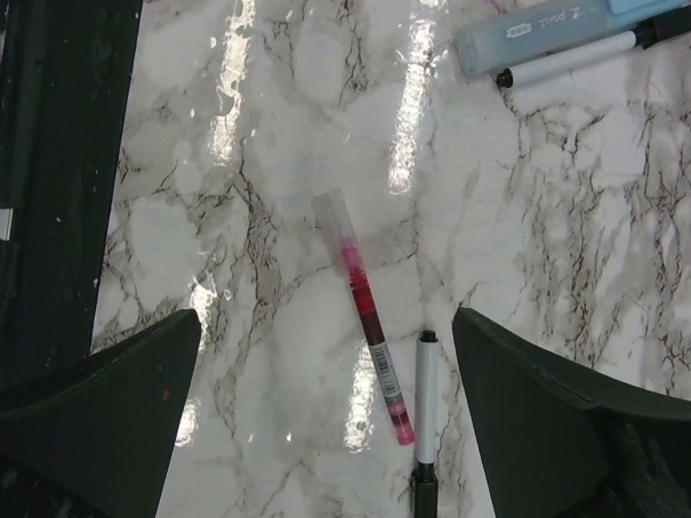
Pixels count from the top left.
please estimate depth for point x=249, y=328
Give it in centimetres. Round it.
24
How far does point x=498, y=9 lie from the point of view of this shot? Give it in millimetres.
232
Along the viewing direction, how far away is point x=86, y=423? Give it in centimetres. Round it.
8
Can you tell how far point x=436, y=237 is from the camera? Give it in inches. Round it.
9
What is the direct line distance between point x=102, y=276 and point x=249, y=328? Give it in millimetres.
81
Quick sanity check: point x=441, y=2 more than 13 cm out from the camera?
Yes
